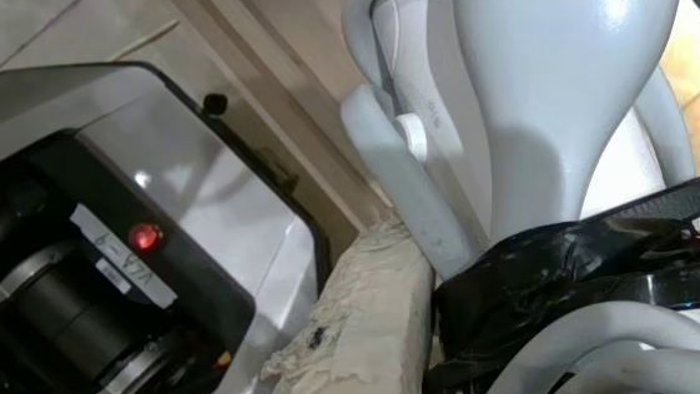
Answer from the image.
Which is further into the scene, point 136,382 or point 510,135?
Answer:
point 136,382
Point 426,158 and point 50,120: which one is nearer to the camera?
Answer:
point 426,158
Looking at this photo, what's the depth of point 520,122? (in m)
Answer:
0.112 m
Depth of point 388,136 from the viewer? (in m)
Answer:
0.127 m
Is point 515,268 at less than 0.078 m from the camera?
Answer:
nope
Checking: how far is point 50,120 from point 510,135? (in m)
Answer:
0.673 m
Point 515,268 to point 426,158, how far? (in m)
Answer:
0.029 m
